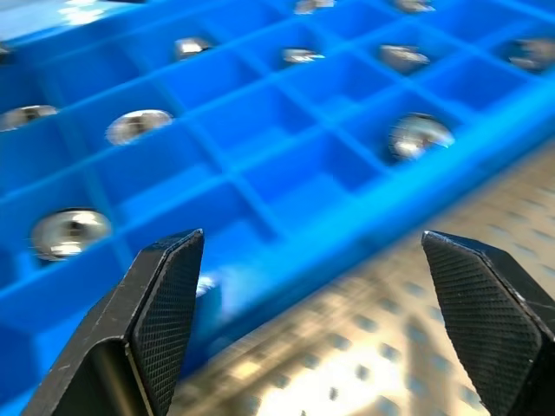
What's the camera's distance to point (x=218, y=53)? Depth: 20.7 centimeters.
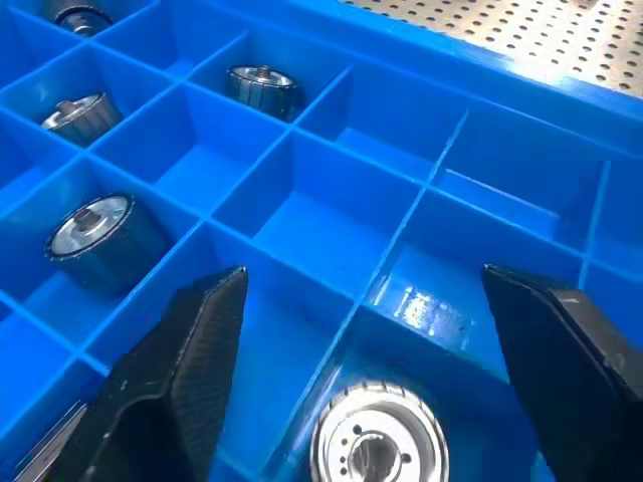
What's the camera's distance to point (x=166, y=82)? Depth: 16.9 centimeters.
